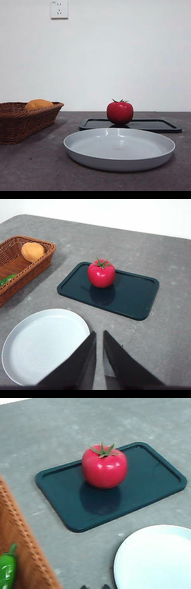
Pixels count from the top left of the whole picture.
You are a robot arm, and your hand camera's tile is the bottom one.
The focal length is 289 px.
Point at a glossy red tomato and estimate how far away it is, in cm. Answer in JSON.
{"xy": [103, 467], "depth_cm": 50.3}
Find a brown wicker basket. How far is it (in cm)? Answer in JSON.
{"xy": [33, 556], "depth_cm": 36.8}
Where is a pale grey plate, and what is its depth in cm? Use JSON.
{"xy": [179, 581], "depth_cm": 43.1}
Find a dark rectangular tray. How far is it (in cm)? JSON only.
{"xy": [154, 479], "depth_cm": 57.8}
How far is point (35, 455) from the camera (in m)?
0.606
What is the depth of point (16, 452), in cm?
60.7
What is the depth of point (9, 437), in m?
0.637
